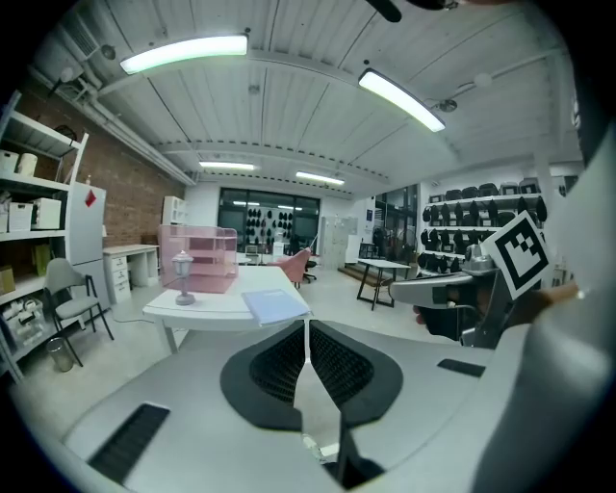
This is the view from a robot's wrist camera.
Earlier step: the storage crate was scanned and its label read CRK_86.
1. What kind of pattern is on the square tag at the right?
A black-and-white blocky marker pattern
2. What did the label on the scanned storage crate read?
The crate's label read CRK_86.
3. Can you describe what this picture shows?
It is a wide-angle view past a gripper into a workshop-like room with a white table holding a pink organizer, a small lantern-like object and a light blue folder or sheet, with shelves and chairs around.
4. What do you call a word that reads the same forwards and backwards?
A word that reads the same both ways is called a palindrome.
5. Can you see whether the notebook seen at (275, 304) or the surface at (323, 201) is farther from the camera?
surface at (323, 201)
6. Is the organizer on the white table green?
No, it's pink.
